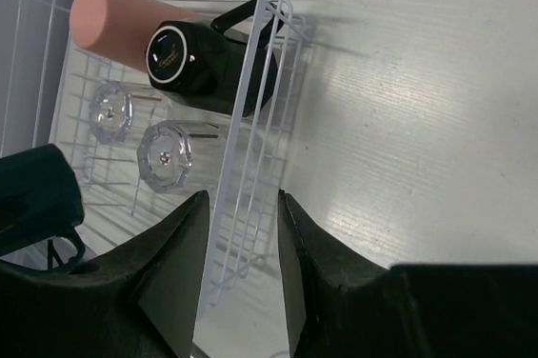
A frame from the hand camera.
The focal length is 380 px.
Query: From the fingertips, how far forward (along the gripper axis) is the black mug?
1) 16.7 cm
2) 4.0 cm
3) 8.2 cm
Result: 1
Query: Would you say the black mug is left or right of the gripper?
1) left
2) right
Result: 1
